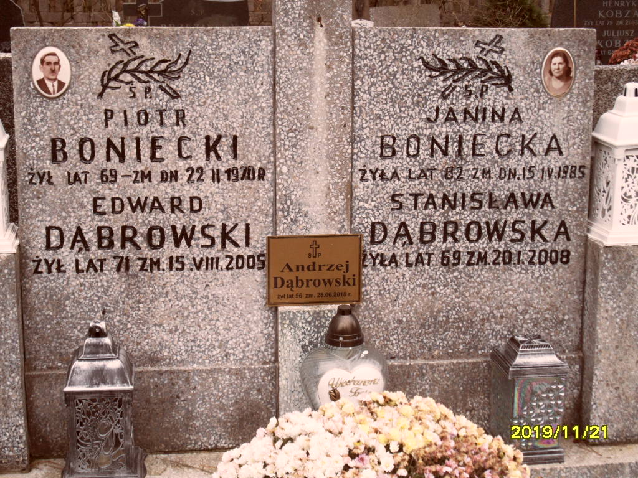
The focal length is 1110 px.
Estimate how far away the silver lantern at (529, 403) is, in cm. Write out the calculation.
Edges: (533, 336), (529, 464)
True size ~ 28.1 cm
Apparent size = sqrt((533 - 529)**2 + (464 - 336)**2) = 128 px
Distance from the camera = focal length * true size / apparent size = 1110 * 28.1 / 128 = 243.7 cm
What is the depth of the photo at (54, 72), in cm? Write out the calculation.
Edges: (51, 46), (51, 98)
True size ~ 10.6 cm
Apparent size = 98 - 46 = 52 px
Distance from the camera = focal length * true size / apparent size = 1110 * 10.6 / 52 = 226.3 cm
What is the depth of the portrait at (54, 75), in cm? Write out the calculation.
Edges: (51, 46), (51, 97)
True size ~ 10.5 cm
Apparent size = 97 - 46 = 51 px
Distance from the camera = focal length * true size / apparent size = 1110 * 10.5 / 51 = 228.5 cm
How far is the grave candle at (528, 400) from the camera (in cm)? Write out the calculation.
Edges: (532, 336), (529, 464)
True size ~ 28.0 cm
Apparent size = sqrt((532 - 529)**2 + (464 - 336)**2) = 128 px
Distance from the camera = focal length * true size / apparent size = 1110 * 28.0 / 128 = 242.8 cm
